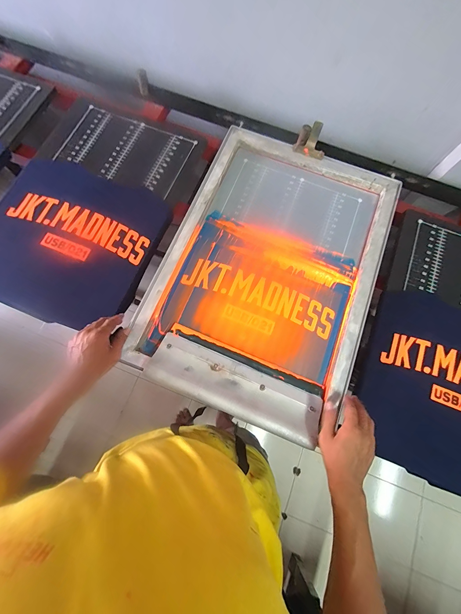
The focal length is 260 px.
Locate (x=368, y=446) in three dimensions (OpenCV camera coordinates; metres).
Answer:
(0.223, 0.226, 0.414)

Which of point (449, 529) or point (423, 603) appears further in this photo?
point (449, 529)

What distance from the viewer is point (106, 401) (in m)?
1.24

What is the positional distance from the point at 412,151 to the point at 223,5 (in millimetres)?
623

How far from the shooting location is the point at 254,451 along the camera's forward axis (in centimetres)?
54.4

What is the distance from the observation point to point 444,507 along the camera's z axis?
1.15 m

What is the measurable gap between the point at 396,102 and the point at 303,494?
4.871 feet

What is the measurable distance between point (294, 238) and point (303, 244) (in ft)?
0.09

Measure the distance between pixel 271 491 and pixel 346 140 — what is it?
3.191 ft

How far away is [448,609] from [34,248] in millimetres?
2045

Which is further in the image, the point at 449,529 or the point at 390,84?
the point at 449,529

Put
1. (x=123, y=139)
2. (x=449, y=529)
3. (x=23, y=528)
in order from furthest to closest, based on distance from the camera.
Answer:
(x=449, y=529)
(x=123, y=139)
(x=23, y=528)

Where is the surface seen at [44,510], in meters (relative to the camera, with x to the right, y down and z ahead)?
(-0.162, 0.177, 0.223)

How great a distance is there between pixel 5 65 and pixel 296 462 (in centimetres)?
180.9

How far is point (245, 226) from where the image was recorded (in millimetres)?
637

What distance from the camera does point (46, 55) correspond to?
28.57 inches

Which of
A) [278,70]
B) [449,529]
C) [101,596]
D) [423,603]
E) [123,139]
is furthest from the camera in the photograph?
[449,529]

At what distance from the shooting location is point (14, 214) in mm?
617

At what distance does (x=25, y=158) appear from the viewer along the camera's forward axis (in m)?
0.67

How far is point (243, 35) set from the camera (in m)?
0.70

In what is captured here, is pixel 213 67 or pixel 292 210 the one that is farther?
pixel 213 67

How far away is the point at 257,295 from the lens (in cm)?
58.9

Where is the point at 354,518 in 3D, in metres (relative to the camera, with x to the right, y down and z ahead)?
(0.180, 0.306, 0.369)
